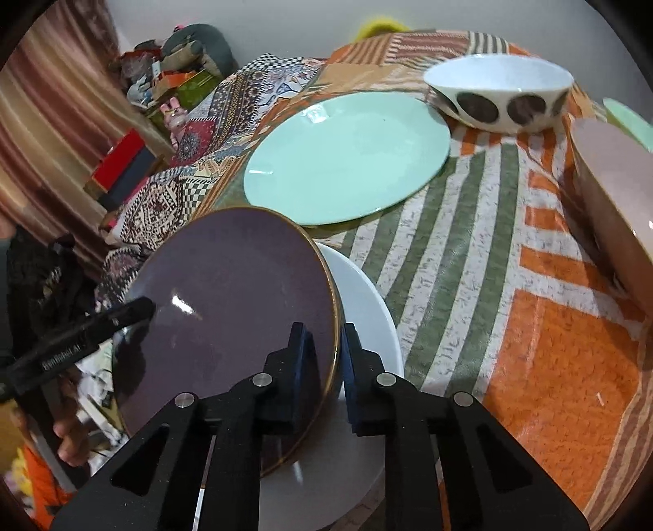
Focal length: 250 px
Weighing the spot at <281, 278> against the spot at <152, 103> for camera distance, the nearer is the spot at <281, 278>.
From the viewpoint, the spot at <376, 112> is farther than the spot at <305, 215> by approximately 1.8 in.
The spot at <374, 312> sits 4.6 in from the camera.
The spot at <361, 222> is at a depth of 6.1 in.
